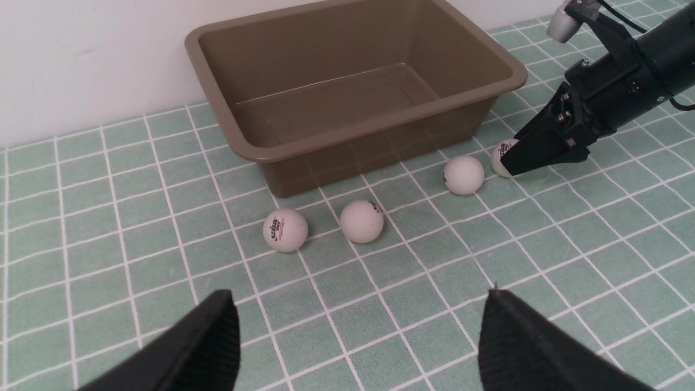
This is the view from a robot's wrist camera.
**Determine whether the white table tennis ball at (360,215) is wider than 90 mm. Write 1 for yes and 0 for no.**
0

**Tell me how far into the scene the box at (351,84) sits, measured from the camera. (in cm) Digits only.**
62

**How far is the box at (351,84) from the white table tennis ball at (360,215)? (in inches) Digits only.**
10

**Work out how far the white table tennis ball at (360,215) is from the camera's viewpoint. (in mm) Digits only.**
429

